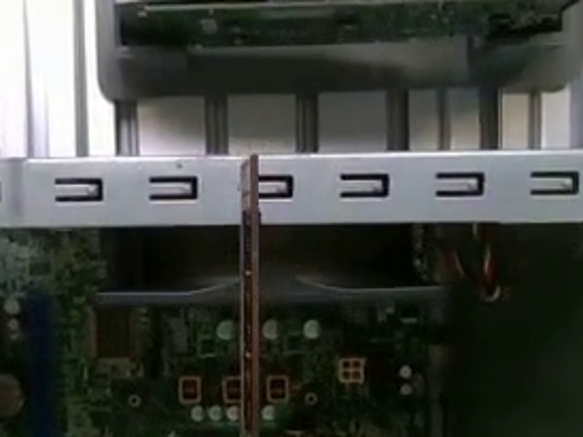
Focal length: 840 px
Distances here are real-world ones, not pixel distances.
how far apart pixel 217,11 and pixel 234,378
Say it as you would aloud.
fifteen centimetres
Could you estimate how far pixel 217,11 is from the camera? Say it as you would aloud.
twenty-nine centimetres
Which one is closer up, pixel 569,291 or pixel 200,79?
pixel 569,291
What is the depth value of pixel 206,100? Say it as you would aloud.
thirty-six centimetres
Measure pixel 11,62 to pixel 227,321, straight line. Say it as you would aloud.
fifteen centimetres
